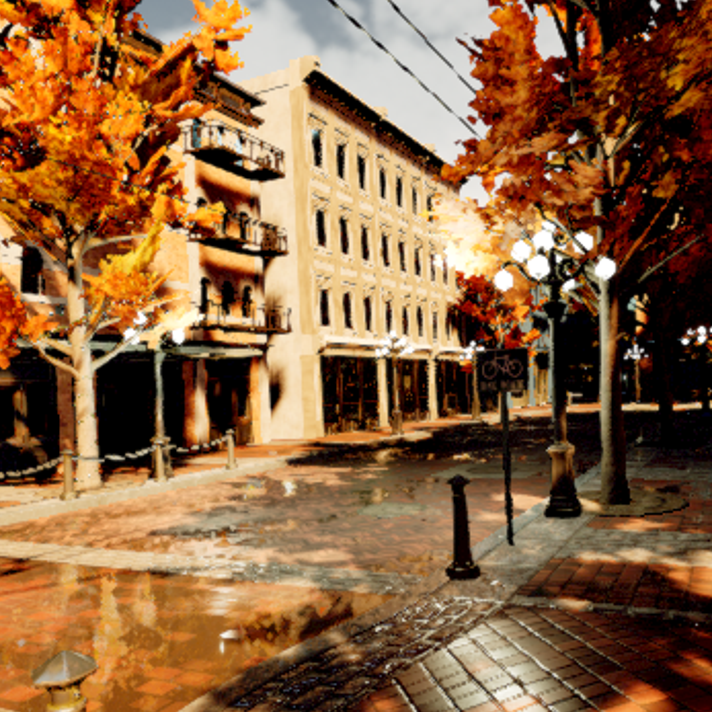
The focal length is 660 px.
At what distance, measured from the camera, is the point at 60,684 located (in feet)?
7.59

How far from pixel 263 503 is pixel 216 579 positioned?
14.6 feet

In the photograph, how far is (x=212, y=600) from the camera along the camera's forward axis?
5912 millimetres

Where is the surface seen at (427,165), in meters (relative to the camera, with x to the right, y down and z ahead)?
(3.88, -9.66, 33.71)

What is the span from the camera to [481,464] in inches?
564

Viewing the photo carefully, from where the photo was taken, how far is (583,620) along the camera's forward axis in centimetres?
431

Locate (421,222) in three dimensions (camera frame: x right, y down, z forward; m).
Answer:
(3.51, -6.64, 33.12)

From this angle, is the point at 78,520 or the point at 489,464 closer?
the point at 78,520

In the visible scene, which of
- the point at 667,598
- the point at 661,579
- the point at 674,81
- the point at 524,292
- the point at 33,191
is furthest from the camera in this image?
the point at 33,191

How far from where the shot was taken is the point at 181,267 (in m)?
20.7

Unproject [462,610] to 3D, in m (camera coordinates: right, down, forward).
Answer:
(0.80, 1.88, 4.68)

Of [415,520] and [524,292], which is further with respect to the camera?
[524,292]

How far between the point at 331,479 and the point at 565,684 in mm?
10282

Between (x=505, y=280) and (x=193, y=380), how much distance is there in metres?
14.4

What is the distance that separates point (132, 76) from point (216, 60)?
102 inches

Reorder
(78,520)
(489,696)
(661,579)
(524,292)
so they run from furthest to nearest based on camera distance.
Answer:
(78,520)
(524,292)
(661,579)
(489,696)

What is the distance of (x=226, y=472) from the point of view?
1470cm

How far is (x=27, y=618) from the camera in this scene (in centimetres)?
584

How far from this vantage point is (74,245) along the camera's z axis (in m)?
13.2

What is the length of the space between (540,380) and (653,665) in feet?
153

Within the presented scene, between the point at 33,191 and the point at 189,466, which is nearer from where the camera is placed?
the point at 33,191

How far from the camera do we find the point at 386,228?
2980 cm

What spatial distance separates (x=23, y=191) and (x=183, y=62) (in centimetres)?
421
